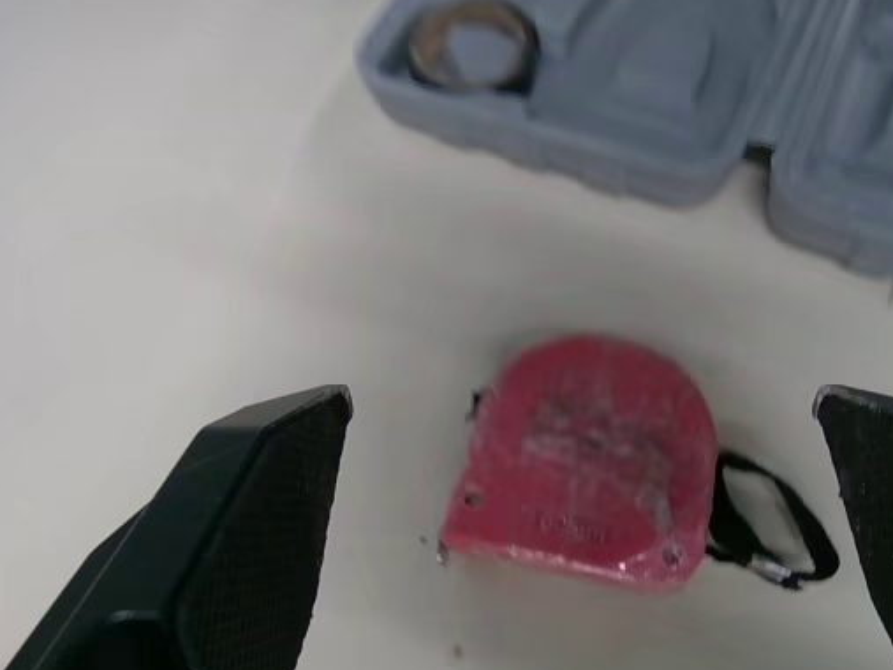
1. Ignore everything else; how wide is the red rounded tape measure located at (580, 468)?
0.05m
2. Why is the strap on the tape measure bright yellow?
The strap isn't yellow; it is black.
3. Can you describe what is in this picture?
A scuffed red tape measure with a wrist strap sits on a whitish surface between dark gripper fingers, with an open blue-grey moulded case holding a ring-shaped item behind it.
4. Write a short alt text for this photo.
A worn tape measure lies between two dark gripper fingers on a pale surface, near an open plastic case.
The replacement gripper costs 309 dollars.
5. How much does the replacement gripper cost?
309 dollars
